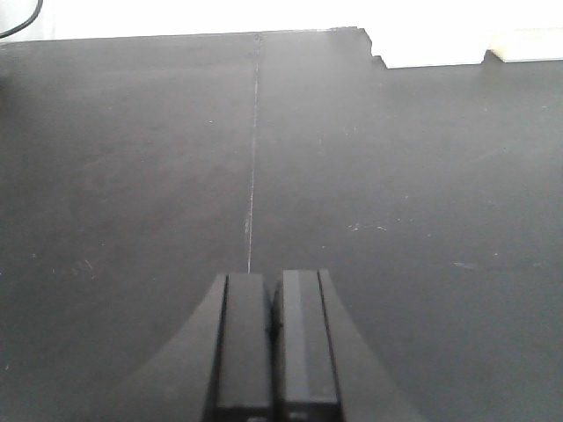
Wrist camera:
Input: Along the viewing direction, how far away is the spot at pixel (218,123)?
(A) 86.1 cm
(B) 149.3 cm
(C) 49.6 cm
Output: (C) 49.6 cm
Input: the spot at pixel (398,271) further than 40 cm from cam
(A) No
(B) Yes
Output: (A) No
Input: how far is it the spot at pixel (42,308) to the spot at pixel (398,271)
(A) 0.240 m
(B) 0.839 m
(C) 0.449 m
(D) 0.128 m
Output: (A) 0.240 m
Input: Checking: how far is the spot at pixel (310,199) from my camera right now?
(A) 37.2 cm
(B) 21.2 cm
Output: (A) 37.2 cm
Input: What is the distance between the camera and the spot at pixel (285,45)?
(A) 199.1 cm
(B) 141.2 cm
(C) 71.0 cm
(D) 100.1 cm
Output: (C) 71.0 cm
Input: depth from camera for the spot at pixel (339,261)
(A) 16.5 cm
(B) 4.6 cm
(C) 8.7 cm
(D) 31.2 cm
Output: (D) 31.2 cm
